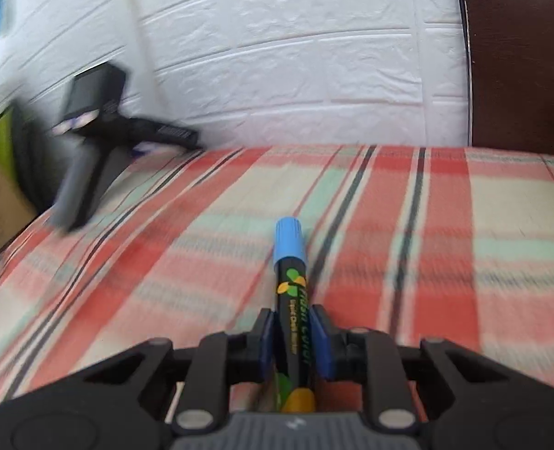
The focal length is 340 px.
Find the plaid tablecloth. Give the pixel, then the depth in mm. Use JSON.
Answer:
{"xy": [425, 244], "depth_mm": 184}

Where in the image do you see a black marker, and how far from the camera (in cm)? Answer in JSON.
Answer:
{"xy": [292, 289], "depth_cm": 13.9}

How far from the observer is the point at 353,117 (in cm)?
33.8

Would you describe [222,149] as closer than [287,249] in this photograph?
No

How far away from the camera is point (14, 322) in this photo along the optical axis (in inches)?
8.14

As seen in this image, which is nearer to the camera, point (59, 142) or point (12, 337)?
point (12, 337)

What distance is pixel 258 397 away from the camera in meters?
0.12

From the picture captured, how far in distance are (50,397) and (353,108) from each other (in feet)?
1.13

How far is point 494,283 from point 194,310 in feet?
0.52

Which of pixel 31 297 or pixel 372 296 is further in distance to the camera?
pixel 31 297

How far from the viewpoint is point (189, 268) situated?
0.21 metres

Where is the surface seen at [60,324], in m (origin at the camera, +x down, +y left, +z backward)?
(0.065, 0.146, -0.189)

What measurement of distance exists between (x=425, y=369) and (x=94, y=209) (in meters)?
0.35

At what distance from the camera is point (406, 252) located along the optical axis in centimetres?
18.2

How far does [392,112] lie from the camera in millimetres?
319

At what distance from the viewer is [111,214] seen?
1.018ft

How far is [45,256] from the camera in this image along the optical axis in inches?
11.00

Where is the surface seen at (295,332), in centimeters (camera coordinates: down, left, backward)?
(4.0, -0.6, -12.2)

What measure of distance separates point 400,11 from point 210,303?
0.963 ft
